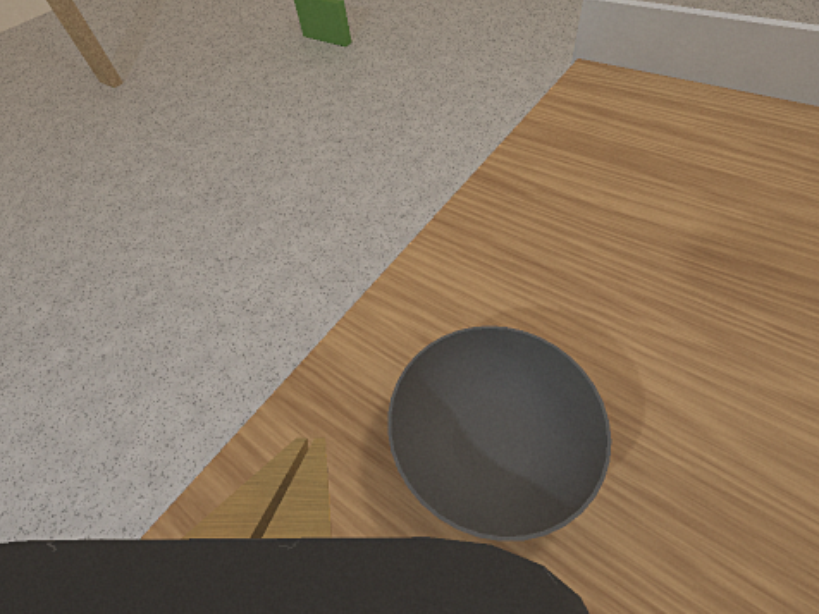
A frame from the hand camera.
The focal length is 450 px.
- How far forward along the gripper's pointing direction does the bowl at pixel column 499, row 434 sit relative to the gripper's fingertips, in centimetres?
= 26.9
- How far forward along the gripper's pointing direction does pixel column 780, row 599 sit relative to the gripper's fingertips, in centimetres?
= 15.2
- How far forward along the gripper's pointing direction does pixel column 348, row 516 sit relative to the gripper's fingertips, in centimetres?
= 22.4
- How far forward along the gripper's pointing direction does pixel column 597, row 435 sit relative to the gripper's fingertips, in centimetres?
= 22.1
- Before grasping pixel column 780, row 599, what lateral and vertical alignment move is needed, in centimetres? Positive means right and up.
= (31.0, -24.5)
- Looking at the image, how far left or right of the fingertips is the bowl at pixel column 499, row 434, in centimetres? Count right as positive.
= 11.9
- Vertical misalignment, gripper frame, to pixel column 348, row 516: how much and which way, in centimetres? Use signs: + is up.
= -23.8
